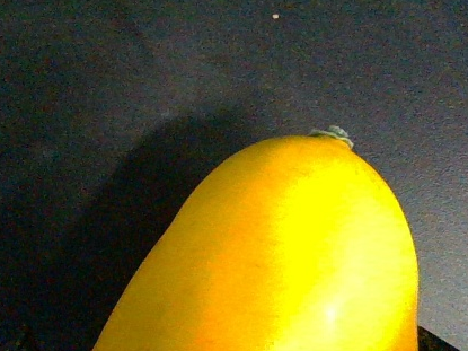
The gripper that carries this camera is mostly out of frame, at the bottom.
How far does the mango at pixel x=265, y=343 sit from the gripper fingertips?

0.033 m.

